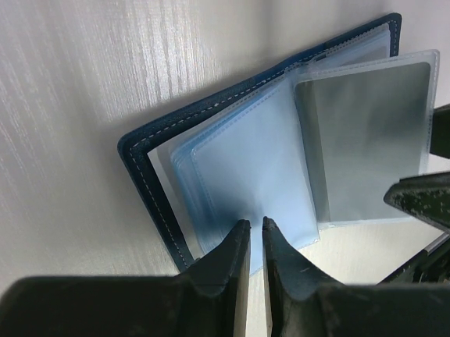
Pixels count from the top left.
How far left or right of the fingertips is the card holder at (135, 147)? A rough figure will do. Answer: 4 centimeters left.
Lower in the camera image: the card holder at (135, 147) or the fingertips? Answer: The fingertips.
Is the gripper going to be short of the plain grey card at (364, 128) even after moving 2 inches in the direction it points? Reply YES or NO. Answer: NO.
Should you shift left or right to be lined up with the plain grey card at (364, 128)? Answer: Right.
